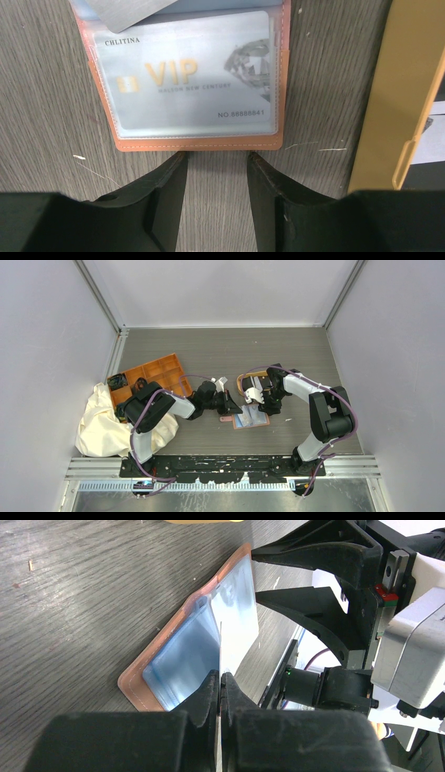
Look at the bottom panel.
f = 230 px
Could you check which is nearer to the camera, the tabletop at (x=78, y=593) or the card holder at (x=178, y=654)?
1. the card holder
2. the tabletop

2. the tabletop

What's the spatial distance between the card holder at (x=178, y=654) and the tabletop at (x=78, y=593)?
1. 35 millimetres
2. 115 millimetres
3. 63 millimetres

3. 63 millimetres

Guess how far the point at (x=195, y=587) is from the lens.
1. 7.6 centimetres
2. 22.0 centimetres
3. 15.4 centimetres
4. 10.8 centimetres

3. 15.4 centimetres

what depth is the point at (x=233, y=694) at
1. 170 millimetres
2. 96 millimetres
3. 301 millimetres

2. 96 millimetres

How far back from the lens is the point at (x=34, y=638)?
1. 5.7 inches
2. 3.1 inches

2. 3.1 inches

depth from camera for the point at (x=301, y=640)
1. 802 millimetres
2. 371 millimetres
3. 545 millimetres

3. 545 millimetres

